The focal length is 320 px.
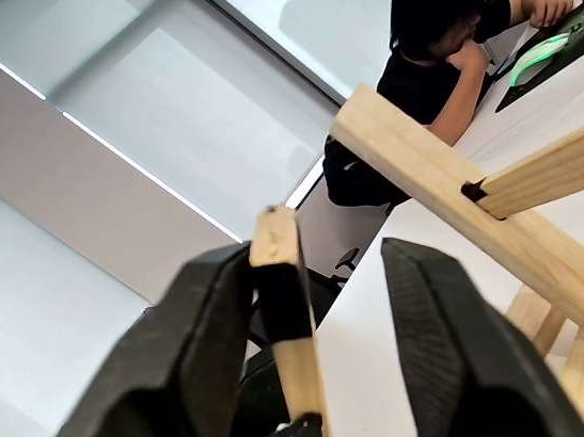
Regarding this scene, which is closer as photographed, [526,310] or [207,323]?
[207,323]

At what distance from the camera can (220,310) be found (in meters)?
0.069

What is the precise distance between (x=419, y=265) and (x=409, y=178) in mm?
131

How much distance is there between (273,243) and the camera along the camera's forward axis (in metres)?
0.086

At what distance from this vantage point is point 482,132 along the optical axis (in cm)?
68.4

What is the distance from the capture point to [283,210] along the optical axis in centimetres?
9.9

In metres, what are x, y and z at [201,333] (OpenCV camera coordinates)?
(-0.017, 0.021, 0.060)

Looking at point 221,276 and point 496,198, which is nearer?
point 221,276

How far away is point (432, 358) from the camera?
64 mm

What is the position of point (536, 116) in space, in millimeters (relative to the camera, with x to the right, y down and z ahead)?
(389, -162, 507)

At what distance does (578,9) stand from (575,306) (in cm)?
80.3

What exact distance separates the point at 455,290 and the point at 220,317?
50mm

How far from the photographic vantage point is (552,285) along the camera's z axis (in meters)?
0.175

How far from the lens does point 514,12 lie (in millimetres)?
900

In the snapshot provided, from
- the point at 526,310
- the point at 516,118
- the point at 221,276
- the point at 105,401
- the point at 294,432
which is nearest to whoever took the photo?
the point at 105,401

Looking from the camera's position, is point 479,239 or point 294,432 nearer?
point 294,432

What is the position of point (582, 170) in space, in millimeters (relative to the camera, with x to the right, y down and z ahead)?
(126, -21, 135)

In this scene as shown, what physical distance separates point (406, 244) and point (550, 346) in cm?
22.5

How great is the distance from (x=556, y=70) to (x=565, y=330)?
0.533m

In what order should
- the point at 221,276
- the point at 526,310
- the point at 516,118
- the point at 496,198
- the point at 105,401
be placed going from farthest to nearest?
the point at 516,118
the point at 526,310
the point at 496,198
the point at 221,276
the point at 105,401

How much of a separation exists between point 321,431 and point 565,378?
178mm

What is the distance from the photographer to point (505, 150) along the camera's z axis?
51.9cm

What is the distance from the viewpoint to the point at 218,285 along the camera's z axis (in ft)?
0.230
